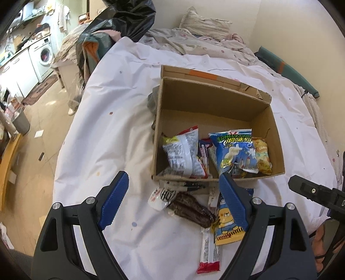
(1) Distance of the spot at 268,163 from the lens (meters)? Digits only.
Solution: 0.245
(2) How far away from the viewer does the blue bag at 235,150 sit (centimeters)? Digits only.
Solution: 23.6
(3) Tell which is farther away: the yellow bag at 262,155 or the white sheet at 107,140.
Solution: white sheet
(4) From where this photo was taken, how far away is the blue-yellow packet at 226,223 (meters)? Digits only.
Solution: 0.183
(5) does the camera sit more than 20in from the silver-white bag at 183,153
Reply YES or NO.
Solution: NO
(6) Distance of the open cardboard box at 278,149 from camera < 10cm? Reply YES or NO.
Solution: NO
